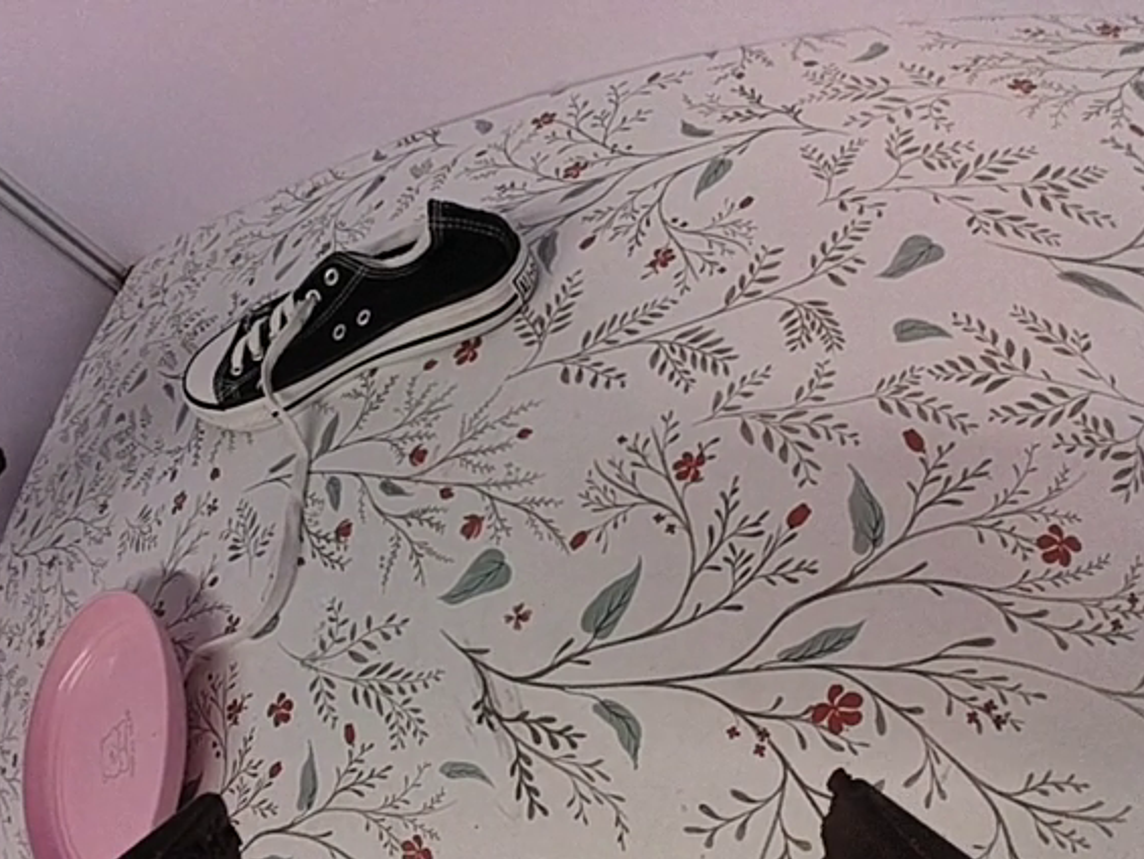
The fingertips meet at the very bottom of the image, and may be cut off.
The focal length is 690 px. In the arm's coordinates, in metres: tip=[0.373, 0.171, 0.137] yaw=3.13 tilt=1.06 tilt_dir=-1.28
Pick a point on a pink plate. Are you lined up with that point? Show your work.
Pink plate: at (108, 720)
Spot straight below the gripper: (728, 835)
Offset right in the picture ≈ -0.361 m
Offset up in the picture ≈ 0.062 m
Picture right, in the arm's axes = (cos(yaw), sin(yaw)) = (cos(3.13), sin(3.13)) = (-1.000, 0.012)
Picture up, in the arm's axes = (-sin(yaw), cos(yaw)) = (-0.012, -1.000)
Move = offset right × picture right + offset up × picture up = -0.361 × (-1.000, 0.012) + 0.062 × (-0.012, -1.000) = (0.360, -0.066) m
Target = tip + move = (0.373, 0.171) + (0.360, -0.066) = (0.733, 0.105) m
Distance to move = √(0.360² + (-0.066)²) = 0.366 m
Lined up (within 0.02 m)? 0.366 ≥ 0.02, so no
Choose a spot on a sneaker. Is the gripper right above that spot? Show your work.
Sneaker: at (436, 284)
Spot straight below the gripper: (728, 835)
Offset right in the picture ≈ -0.094 m
Offset up in the picture ≈ 0.251 m
Picture right, in the arm's axes = (cos(yaw), sin(yaw)) = (cos(3.13), sin(3.13)) = (-1.000, 0.012)
Picture up, in the arm's axes = (-sin(yaw), cos(yaw)) = (-0.012, -1.000)
Move = offset right × picture right + offset up × picture up = -0.094 × (-1.000, 0.012) + 0.251 × (-0.012, -1.000) = (0.091, -0.252) m
Target = tip + move = (0.373, 0.171) + (0.091, -0.252) = (0.464, -0.081) m
Distance to move = √(0.091² + (-0.252)²) = 0.268 m
Lined up (within 0.02 m)? 0.268 ≥ 0.02, so no
